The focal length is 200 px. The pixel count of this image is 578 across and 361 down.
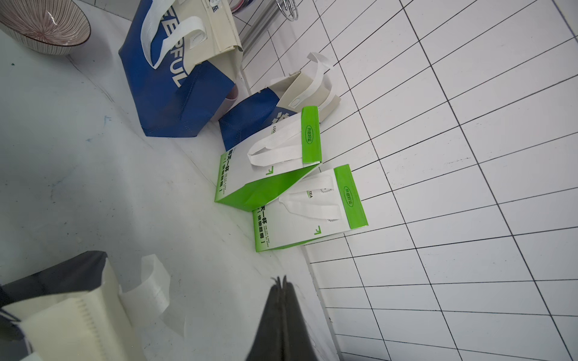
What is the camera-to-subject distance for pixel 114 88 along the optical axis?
0.39m

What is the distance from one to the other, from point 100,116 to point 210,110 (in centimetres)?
18.8

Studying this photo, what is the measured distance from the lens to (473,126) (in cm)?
39.3

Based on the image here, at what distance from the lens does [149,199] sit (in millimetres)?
375

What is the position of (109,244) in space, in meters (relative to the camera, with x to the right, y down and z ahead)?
(-0.267, 0.093, 0.313)

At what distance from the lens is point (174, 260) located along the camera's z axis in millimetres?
371

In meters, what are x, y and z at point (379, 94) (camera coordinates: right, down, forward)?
(0.240, -0.196, 0.488)

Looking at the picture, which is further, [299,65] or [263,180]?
[299,65]

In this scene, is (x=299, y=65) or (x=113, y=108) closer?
(x=113, y=108)

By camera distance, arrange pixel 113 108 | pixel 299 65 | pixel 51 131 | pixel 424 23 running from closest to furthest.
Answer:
pixel 51 131 < pixel 113 108 < pixel 424 23 < pixel 299 65

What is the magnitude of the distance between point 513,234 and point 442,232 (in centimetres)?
10.3

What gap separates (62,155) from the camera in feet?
1.01

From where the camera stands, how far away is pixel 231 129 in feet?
1.72

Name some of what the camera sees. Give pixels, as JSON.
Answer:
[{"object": "bag", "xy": [63, 313]}]

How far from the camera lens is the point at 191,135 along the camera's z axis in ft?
1.55

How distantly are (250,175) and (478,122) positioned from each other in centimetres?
45.0

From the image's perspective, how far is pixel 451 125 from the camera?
1.353 ft

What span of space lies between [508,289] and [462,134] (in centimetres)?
28.9
